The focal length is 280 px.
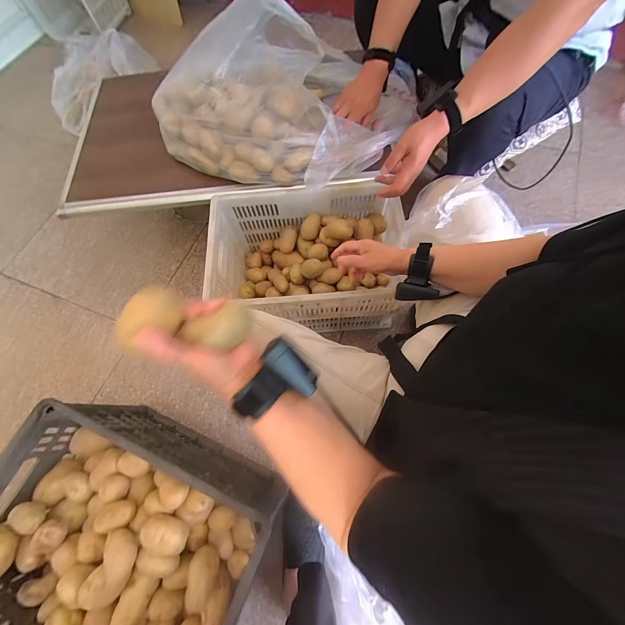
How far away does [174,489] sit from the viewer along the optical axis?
469mm

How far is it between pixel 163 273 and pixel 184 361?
821mm

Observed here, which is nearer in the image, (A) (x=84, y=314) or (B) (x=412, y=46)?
(B) (x=412, y=46)

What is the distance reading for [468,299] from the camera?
1.500ft

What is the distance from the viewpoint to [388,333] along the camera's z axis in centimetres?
81.9

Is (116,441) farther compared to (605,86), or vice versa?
(605,86)

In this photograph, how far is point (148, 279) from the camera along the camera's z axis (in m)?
0.952

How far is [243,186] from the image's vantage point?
2.384 ft

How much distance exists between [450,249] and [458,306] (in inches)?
3.84

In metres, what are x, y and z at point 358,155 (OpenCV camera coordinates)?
(0.112, -0.380, 0.665)

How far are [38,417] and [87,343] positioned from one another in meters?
0.439

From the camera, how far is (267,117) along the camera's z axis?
0.681 metres

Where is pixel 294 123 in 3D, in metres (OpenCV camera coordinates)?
(-0.047, -0.486, 0.709)

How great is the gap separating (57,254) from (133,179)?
0.504m

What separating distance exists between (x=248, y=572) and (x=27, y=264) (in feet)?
4.158

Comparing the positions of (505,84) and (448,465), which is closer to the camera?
(448,465)

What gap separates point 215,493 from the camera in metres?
0.458

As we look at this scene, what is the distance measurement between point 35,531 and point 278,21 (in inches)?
50.59

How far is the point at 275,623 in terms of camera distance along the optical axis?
0.622 metres

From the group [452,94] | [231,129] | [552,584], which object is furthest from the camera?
[231,129]

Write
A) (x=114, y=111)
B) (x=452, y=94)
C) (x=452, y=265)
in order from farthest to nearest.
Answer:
1. (x=114, y=111)
2. (x=452, y=94)
3. (x=452, y=265)

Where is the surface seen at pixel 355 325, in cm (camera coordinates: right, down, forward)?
(12.8, 3.7, 81.5)

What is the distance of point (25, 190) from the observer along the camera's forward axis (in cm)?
121.2
